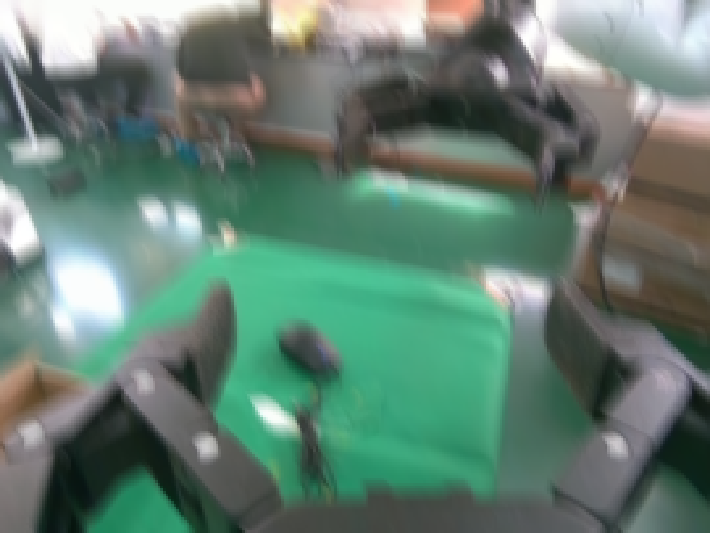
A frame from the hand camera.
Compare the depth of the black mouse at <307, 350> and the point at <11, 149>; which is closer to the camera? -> the black mouse at <307, 350>
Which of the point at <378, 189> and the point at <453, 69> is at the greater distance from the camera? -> the point at <378, 189>
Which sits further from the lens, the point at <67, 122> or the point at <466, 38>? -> the point at <67, 122>
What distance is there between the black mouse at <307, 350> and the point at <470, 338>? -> about 25 centimeters
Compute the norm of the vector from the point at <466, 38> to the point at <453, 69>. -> about 3 centimeters
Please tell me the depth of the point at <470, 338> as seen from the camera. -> about 74 centimeters
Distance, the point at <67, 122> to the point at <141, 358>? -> about 372 centimeters
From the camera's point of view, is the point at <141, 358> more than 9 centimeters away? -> yes
